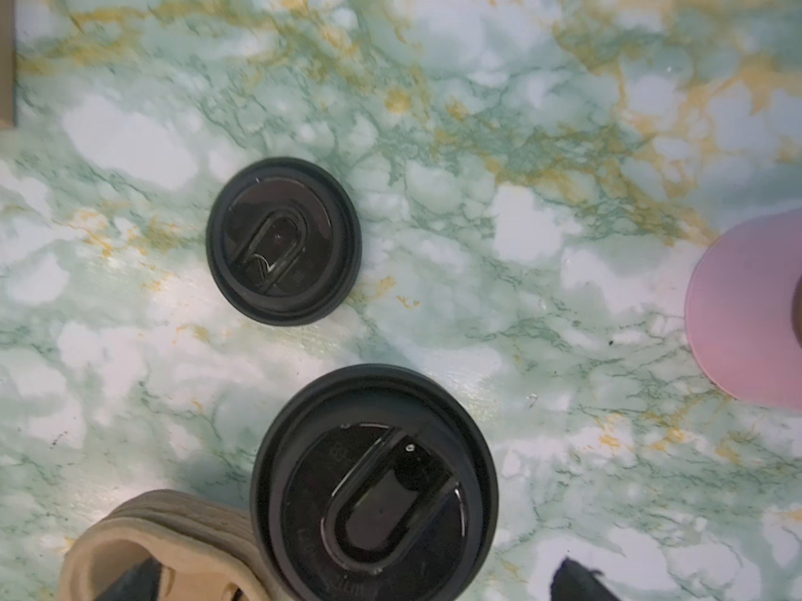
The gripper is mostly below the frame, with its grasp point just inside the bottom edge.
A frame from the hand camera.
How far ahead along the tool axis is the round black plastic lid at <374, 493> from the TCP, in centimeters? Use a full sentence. Looking down the gripper's axis, the fingertips are behind the round black plastic lid at <374, 493> by 3.9 cm.
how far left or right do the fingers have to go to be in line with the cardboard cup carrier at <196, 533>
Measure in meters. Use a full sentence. Lining my fingers up with the cardboard cup carrier at <196, 533> takes a sideways move of 0.068 m left.
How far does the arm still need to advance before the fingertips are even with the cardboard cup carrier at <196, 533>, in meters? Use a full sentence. For the fingertips to be even with the cardboard cup carrier at <196, 533>, the arm must advance 0.076 m.
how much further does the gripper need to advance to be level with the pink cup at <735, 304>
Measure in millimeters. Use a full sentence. In the pointing direction, the distance still to close between the jaws and the pink cup at <735, 304> is 147 mm.
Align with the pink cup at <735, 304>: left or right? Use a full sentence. Measured against the claw, the pink cup at <735, 304> lies right.
